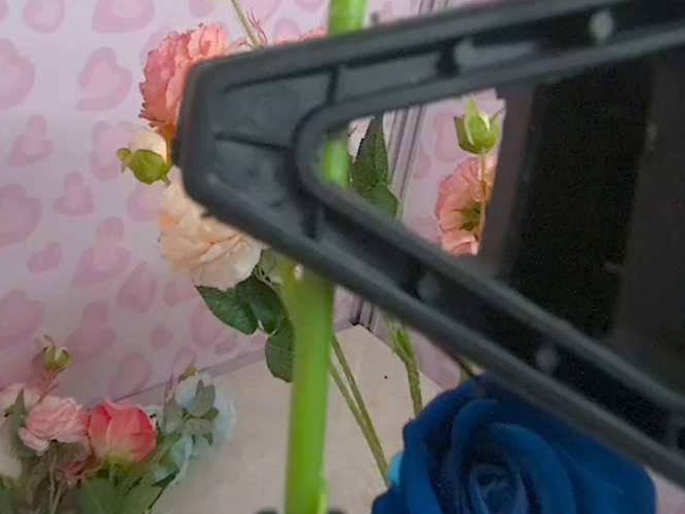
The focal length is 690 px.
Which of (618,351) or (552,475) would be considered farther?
(552,475)

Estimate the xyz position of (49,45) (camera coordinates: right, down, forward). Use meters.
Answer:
(-0.278, -0.186, 0.616)

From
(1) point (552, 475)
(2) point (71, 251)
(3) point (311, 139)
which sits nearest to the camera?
(3) point (311, 139)

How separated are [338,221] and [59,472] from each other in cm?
65.1

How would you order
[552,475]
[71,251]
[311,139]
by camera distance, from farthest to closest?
[71,251] > [552,475] > [311,139]

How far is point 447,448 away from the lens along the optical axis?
19.1cm

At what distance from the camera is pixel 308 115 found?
3.16 inches

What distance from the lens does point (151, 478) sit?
669mm

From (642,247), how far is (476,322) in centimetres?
2.5

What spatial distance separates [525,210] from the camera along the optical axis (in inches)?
4.87

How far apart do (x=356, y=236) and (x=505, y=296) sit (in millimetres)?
19

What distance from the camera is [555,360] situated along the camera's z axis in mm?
89

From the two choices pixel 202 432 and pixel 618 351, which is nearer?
pixel 618 351

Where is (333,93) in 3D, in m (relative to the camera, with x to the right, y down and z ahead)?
(-0.001, -0.018, 0.081)

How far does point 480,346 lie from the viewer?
87 mm

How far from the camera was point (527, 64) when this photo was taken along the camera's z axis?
82 mm

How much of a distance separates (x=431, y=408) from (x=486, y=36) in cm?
13.3

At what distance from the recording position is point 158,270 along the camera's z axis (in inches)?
32.37

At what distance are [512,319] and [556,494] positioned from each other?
0.109 meters

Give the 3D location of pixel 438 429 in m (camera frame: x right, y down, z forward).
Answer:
(0.025, 0.042, 0.195)

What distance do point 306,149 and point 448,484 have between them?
12.6 centimetres

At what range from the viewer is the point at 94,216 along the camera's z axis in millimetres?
727
